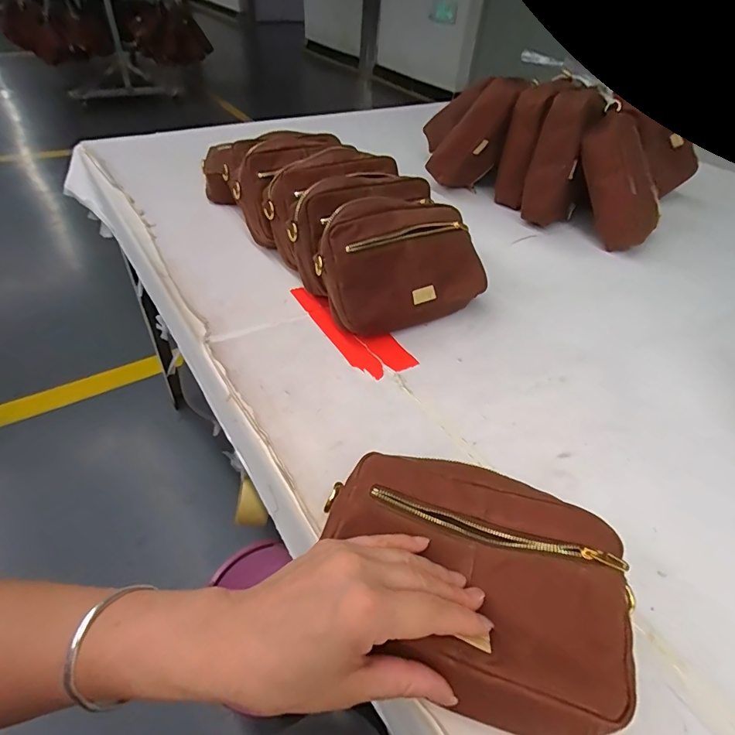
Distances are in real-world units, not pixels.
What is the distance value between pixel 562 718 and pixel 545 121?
784 mm

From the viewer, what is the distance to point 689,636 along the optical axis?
11.96 inches

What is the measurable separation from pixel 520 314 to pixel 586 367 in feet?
0.38

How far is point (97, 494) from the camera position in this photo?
4.208 feet

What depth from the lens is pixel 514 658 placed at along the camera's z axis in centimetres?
23.7

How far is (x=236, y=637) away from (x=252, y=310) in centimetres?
39.9

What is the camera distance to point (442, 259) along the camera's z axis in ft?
1.68

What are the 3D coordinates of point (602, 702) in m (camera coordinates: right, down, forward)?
(0.120, 0.171, 0.223)

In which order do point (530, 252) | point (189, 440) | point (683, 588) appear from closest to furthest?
point (683, 588), point (530, 252), point (189, 440)

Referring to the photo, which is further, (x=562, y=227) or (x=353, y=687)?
(x=562, y=227)

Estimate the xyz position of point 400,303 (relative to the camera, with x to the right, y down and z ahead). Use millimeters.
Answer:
(37, -73, 497)

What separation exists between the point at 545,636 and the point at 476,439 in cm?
19.3

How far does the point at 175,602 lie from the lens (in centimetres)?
23.7

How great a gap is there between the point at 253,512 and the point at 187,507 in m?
0.80

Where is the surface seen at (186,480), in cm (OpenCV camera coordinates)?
(-54.4, 33.9, 131.4)

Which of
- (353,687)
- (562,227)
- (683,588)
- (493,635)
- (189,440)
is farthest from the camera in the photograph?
(189,440)

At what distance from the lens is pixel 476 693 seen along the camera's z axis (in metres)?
0.23

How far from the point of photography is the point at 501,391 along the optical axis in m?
0.47

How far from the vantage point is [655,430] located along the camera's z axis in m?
0.44

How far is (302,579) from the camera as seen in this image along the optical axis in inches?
9.00

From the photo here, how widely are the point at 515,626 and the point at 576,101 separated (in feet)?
2.42

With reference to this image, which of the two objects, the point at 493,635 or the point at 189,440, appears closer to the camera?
the point at 493,635

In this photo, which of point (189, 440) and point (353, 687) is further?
point (189, 440)
